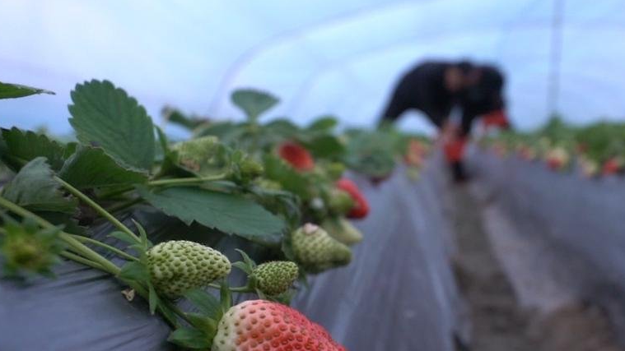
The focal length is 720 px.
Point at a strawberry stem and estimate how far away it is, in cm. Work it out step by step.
Position in the image: (94, 206)
Endpoints: (52, 176), (136, 237)
Size in the image = sqrt((136 - 52)^2 + (237 - 176)^2) = 104 px
Actual size: about 2.9 cm
Distance = focal length * actual size / size in the image = 720 * 2.9 / 104 = 20.1 cm
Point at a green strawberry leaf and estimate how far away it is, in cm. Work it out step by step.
Position in the image: (215, 210)
Endpoints: (138, 191), (282, 228)
Size in the image = sqrt((282 - 138)^2 + (228 - 191)^2) = 149 px
Actual size: about 5.1 cm
Distance = focal length * actual size / size in the image = 720 * 5.1 / 149 = 24.6 cm
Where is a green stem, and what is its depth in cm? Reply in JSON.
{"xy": [30, 216], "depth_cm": 18.1}
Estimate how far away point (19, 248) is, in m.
0.172
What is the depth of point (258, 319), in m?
0.192
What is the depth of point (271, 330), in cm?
19.0
